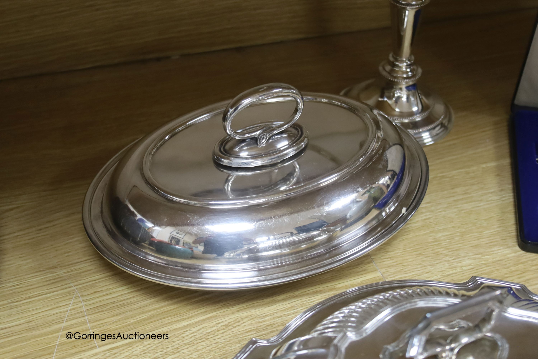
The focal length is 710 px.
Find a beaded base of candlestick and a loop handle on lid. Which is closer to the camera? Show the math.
Beaded base of candlestick: pixel (407, 107), depth ≈ 67.6 cm
Loop handle on lid: pixel (261, 134), depth ≈ 54.3 cm
Depths: 54.3 < 67.6
Closer to the camera: loop handle on lid
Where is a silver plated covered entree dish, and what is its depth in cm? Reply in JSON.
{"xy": [255, 191], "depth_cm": 51.7}
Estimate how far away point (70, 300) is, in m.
0.537
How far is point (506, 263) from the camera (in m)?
0.541
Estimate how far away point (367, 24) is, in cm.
87.4
